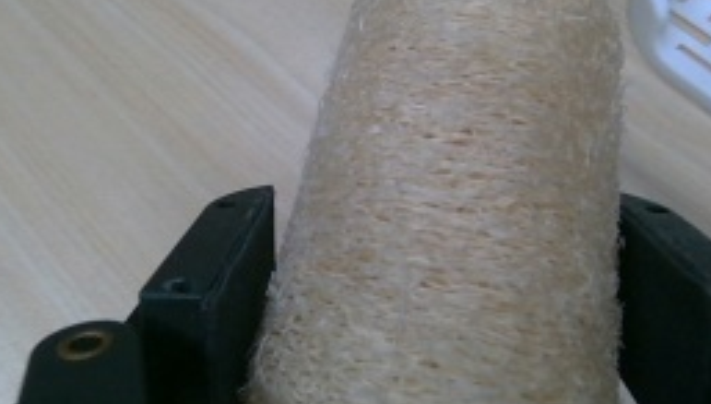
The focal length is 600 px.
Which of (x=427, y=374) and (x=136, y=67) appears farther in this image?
(x=136, y=67)

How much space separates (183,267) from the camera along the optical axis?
0.238ft

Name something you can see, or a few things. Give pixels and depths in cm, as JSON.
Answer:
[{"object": "loofah", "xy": [452, 217], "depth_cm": 6.5}]

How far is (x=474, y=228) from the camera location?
0.065 m

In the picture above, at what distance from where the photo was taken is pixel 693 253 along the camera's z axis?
73 millimetres

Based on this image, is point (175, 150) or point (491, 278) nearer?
point (491, 278)

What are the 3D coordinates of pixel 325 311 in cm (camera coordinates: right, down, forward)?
(-0.3, 1.2, 6.7)

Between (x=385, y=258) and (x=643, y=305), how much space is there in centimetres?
3.8

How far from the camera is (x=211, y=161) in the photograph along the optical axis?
17.1 centimetres

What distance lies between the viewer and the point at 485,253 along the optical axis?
64 millimetres

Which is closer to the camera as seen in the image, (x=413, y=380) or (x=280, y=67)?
(x=413, y=380)

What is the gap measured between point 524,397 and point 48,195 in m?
0.151

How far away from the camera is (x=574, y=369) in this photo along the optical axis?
6.5 cm

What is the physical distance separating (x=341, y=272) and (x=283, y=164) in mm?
106

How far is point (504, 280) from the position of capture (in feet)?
0.209

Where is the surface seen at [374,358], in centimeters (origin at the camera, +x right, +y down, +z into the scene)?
(0.2, 1.6, 6.3)

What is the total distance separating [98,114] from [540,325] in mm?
155

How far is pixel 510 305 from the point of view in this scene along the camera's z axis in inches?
2.49
